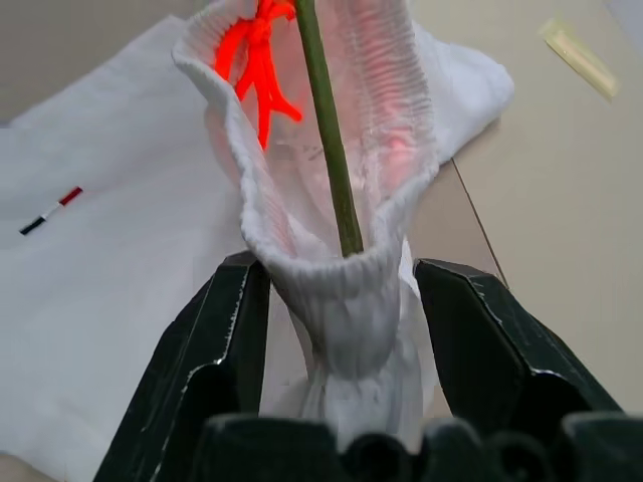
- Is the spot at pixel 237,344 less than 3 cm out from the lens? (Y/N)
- N.
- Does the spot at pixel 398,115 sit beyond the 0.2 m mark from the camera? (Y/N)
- N.
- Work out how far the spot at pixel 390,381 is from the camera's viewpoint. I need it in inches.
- 3.5 in or so.
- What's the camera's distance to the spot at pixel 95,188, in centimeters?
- It's about 21.4 cm away.
